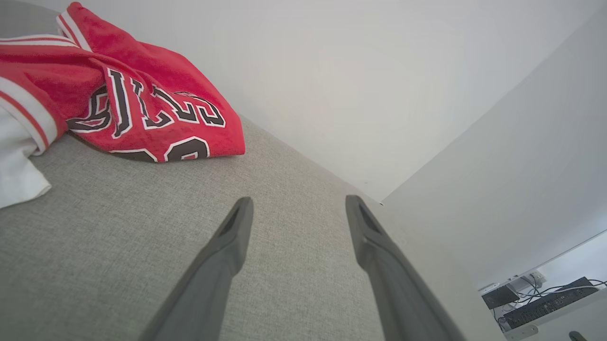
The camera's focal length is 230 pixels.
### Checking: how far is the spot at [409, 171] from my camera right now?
Estimated at 75.1 cm.

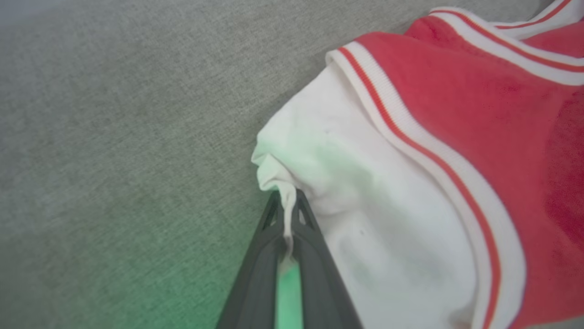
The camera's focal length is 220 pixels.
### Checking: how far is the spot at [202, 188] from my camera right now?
Estimated at 11.3 cm.

